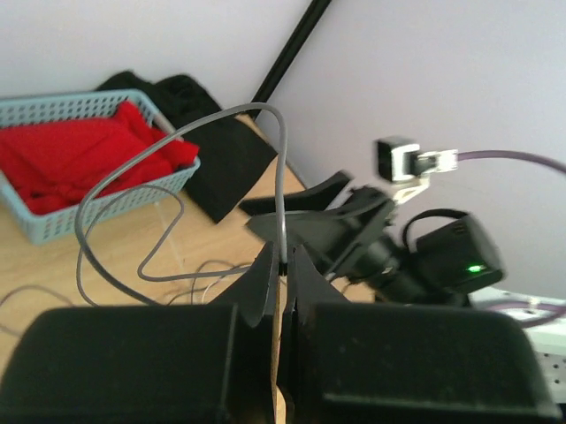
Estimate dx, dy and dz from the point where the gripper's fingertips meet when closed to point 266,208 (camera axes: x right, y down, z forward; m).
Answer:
(-0.010, -0.022, 0.194)

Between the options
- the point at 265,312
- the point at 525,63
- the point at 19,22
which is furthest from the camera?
the point at 525,63

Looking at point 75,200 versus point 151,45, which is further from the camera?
point 151,45

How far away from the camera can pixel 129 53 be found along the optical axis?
0.639 m

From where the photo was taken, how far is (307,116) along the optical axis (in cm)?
93.7

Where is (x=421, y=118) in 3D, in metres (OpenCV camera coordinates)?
(0.301, -0.206, 0.753)

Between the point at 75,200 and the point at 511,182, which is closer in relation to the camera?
the point at 75,200

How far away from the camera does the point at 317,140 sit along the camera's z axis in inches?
36.77

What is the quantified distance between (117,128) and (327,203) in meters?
0.451

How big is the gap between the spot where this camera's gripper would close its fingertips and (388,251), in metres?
0.215

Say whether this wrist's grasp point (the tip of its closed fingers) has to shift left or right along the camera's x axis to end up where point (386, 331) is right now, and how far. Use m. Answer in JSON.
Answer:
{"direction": "right", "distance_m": 0.016}

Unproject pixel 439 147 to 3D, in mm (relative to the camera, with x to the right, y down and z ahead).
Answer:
(337, -141, 746)

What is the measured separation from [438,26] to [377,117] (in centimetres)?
21.4

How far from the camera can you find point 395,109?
2.568 ft

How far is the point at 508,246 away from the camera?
71.3 cm

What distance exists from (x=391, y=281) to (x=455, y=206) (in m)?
0.501

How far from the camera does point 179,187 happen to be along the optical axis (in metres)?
0.670

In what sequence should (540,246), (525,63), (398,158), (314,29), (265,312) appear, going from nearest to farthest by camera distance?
(265,312)
(398,158)
(525,63)
(540,246)
(314,29)

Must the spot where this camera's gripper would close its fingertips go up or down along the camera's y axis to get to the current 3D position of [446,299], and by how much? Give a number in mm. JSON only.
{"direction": "down", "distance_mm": 67}

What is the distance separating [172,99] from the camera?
709mm

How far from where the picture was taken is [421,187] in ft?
1.093

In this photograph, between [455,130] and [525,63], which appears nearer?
[525,63]

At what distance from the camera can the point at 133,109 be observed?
2.138 ft

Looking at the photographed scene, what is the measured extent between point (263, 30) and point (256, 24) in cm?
3.8

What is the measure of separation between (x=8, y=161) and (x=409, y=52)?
75.6 cm

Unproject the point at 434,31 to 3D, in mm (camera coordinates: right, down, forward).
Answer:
(306, -368, 694)

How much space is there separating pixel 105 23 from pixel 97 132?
7.04 inches
